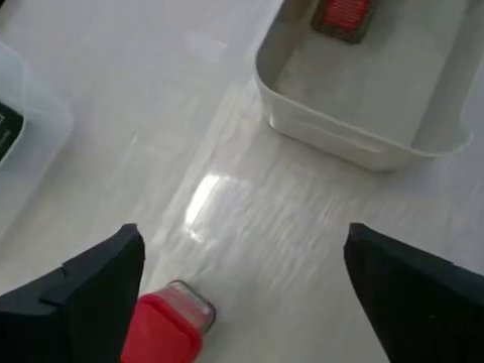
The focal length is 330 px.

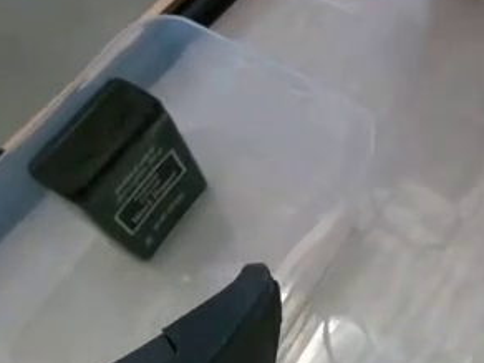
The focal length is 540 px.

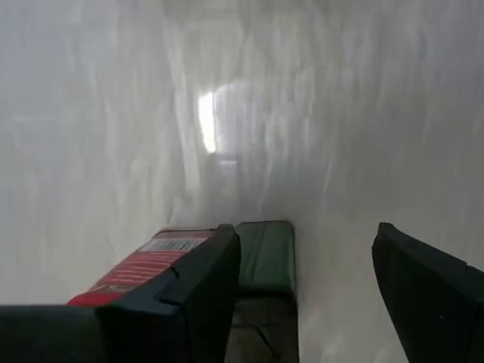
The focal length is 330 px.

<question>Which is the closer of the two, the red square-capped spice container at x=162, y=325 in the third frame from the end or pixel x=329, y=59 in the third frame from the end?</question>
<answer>red square-capped spice container at x=162, y=325 in the third frame from the end</answer>
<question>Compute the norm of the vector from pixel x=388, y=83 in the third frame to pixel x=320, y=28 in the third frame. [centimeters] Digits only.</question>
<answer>4.5</answer>
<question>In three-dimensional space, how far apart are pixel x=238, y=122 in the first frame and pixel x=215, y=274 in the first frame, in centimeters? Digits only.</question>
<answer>13.2</answer>
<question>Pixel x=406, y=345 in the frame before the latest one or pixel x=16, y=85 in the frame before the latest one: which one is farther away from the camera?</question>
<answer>pixel x=16, y=85 in the frame before the latest one</answer>
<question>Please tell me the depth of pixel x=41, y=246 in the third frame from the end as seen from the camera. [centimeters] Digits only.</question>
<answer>27.5</answer>
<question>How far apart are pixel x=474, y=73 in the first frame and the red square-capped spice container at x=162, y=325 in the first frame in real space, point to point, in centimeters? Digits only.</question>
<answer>25.9</answer>
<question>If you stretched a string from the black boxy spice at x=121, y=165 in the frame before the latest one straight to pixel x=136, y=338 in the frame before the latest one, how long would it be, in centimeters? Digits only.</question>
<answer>10.1</answer>
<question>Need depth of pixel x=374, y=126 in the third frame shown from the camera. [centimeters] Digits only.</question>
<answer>16.6</answer>
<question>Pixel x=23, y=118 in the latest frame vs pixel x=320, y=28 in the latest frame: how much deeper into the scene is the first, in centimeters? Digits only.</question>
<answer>2.9</answer>
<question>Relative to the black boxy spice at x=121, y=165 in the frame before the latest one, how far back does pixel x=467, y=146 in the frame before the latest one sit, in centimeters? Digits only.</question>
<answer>5.9</answer>
